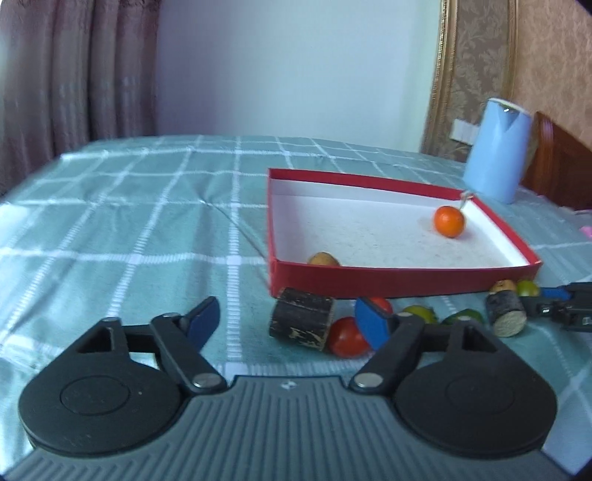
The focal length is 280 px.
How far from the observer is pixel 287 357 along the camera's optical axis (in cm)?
15.6

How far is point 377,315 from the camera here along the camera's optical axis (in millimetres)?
111

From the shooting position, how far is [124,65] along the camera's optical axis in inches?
33.04

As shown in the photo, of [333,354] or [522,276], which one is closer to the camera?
[333,354]

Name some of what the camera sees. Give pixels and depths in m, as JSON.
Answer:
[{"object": "red tomato", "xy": [346, 337], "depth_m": 0.152}, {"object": "dark wood cylinder", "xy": [301, 323], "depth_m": 0.150}]

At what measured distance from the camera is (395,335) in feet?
0.27

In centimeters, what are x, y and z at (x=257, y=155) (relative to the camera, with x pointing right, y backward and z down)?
(-5.7, -49.4, -14.5)

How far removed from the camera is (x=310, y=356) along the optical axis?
0.16 metres

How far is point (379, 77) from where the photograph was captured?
3.220 feet

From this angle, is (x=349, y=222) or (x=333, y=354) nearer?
(x=333, y=354)

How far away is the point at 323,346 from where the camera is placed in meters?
0.15

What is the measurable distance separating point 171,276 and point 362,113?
111.0cm

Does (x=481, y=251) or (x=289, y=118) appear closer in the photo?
(x=481, y=251)

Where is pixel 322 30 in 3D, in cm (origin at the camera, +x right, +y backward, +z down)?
(14.1, -90.6, -84.1)

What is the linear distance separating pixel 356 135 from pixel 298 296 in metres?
1.11

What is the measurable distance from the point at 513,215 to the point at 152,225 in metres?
0.63

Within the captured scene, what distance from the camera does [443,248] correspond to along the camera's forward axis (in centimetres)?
28.2

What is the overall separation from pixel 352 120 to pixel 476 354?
3.870ft
